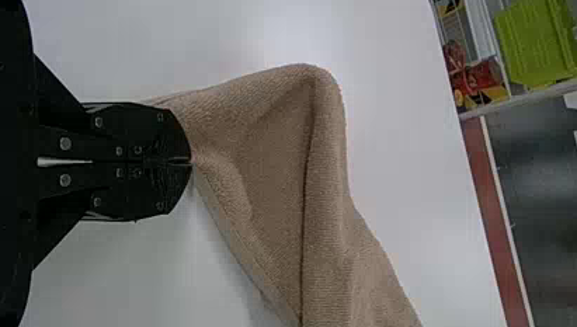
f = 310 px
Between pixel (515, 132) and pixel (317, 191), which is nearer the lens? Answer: pixel (317, 191)
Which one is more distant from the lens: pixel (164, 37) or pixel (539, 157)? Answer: pixel (539, 157)
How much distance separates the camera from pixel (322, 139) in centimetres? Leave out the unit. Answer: 23.1
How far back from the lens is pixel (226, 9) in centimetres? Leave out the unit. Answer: 25.3
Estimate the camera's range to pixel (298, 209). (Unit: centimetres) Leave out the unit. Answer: 23.5
